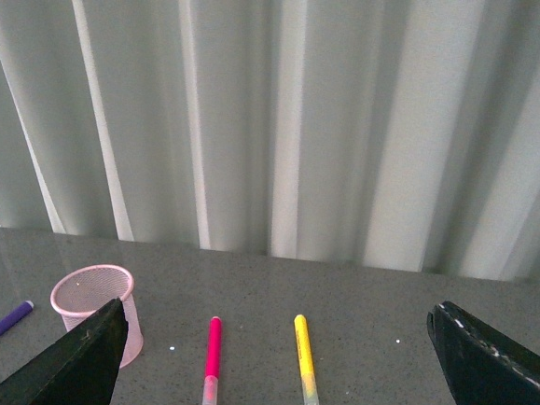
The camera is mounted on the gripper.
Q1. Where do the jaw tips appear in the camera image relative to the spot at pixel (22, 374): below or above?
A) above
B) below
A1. A)

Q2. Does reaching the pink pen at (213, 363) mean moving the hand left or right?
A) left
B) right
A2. A)

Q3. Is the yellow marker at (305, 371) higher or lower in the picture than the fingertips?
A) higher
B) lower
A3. B)

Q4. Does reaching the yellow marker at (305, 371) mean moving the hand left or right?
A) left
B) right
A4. B)

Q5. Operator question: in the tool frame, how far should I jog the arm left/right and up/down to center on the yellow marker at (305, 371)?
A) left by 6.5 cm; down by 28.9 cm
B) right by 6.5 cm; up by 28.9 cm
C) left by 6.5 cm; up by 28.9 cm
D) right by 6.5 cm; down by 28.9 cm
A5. D)

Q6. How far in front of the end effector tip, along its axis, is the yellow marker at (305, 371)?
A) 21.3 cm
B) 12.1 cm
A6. A)

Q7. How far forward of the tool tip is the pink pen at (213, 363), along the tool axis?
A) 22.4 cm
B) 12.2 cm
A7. A)

